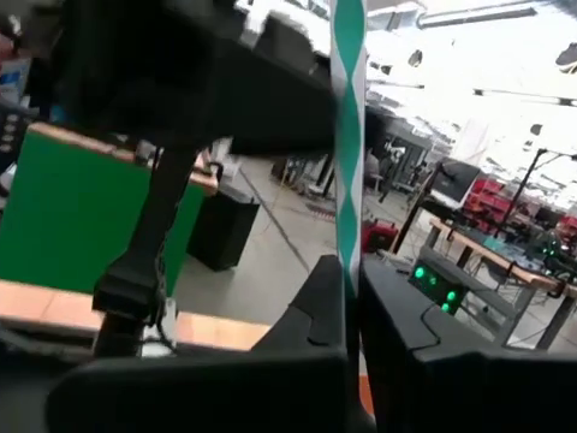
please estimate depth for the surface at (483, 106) Roughly 473.6 centimeters from the viewpoint.
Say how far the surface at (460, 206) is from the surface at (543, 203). Straight line: 105.9 centimeters.
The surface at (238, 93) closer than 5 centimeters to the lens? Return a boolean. false
